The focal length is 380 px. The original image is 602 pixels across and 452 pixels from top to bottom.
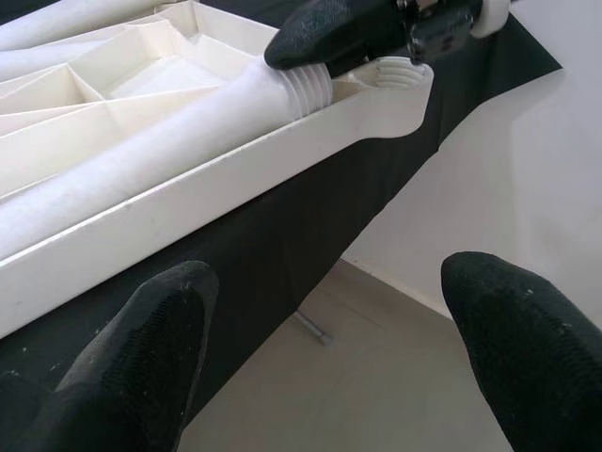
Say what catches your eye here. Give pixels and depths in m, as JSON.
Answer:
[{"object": "corner socket", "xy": [401, 72], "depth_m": 0.219}]

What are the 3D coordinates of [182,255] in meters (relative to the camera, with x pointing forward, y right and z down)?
(0.186, -0.061, 0.013)

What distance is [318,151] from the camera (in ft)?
0.714

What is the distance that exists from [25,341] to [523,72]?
0.549 metres

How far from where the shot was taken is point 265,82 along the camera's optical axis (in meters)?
0.186

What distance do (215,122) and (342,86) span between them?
7.9cm

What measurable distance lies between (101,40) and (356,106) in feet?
0.806

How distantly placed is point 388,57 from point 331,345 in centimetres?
76.6

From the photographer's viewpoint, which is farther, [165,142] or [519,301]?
[165,142]

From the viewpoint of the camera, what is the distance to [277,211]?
0.219 m

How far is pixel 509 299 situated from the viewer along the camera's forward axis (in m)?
0.074

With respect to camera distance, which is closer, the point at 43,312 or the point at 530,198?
the point at 43,312

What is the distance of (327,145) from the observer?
220 mm

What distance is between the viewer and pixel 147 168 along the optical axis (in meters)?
0.169

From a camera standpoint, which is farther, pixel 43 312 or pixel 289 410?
pixel 289 410

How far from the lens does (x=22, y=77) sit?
0.261m

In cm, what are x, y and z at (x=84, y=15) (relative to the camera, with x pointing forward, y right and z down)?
(33.9, -20.1, -19.3)

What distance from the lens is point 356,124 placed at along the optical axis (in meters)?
0.225
